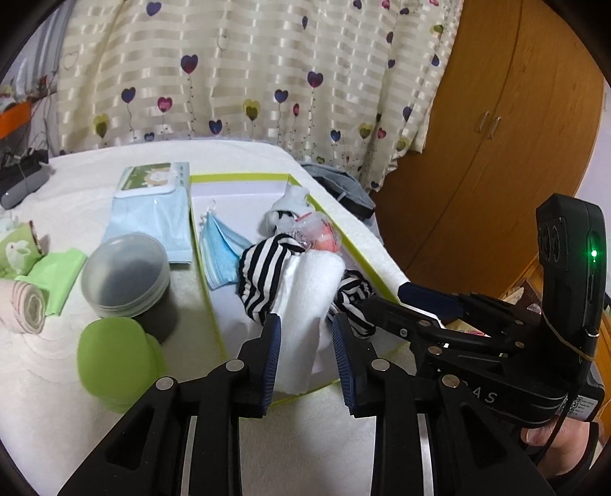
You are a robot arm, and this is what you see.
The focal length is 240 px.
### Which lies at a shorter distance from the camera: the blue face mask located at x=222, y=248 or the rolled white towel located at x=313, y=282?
The rolled white towel.

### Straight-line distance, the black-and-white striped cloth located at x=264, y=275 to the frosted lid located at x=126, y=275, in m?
Approx. 0.103 m.

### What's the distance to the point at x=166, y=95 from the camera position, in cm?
Approx. 46.2 cm.

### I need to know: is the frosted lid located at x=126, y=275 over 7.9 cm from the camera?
Yes.

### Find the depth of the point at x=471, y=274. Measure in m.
Approx. 0.745 m.

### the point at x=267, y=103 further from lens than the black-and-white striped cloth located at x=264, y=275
Yes.

